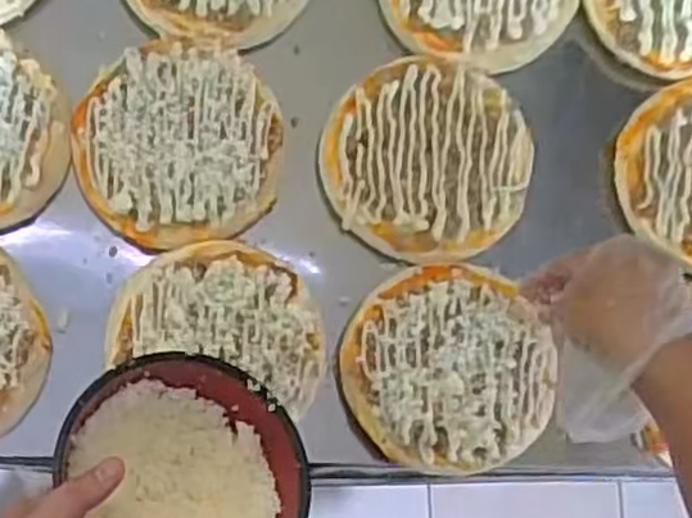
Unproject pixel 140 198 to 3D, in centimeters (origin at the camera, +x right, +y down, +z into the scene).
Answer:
(-14.4, -4.3, 60.5)

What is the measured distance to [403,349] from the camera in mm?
626

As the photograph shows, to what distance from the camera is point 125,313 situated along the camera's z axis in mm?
582

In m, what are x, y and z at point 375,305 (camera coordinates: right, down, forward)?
(0.018, 0.035, 0.632)

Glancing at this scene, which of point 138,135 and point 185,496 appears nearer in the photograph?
point 185,496

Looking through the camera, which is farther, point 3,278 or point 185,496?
point 3,278

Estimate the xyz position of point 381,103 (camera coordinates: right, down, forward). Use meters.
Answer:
(0.020, -0.109, 0.671)

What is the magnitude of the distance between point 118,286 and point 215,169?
0.349ft

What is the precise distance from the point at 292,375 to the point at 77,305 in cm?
15.9

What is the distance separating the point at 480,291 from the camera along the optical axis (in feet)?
2.137

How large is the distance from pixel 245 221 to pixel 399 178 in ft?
0.377

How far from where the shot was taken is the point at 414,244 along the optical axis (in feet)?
2.147

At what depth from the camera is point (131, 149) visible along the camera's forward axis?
0.610 metres

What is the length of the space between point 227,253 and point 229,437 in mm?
144

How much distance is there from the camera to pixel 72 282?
596mm

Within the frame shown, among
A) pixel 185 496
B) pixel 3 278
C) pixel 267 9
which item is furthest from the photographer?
pixel 267 9

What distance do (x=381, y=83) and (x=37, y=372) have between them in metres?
0.324

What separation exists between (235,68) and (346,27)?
0.108 meters

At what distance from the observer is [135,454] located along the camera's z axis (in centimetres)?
49.7

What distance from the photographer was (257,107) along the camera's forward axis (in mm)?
647

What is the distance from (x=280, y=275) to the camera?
2.016ft

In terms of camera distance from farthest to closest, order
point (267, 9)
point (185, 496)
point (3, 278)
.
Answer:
point (267, 9) > point (3, 278) > point (185, 496)
